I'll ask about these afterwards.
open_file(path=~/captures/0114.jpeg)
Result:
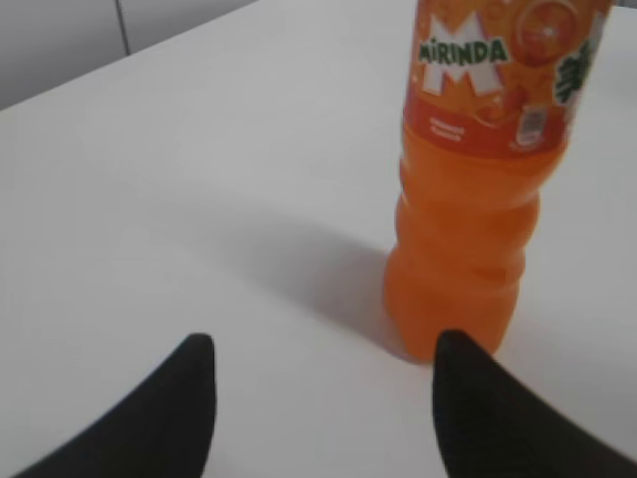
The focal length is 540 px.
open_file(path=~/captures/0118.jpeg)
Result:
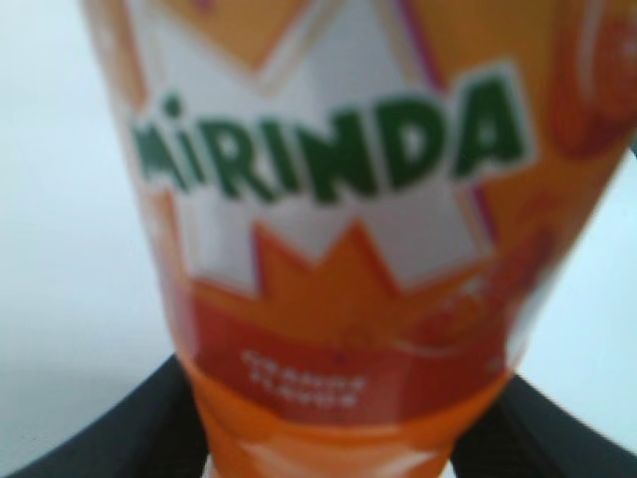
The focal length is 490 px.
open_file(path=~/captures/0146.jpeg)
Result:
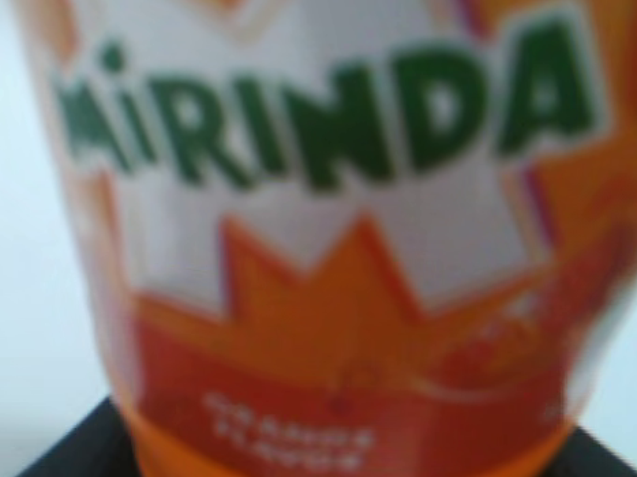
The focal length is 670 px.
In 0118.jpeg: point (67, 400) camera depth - 16.0 cm.
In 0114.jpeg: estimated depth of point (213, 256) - 29.4 cm.
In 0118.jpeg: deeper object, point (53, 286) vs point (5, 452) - Point (53, 286).
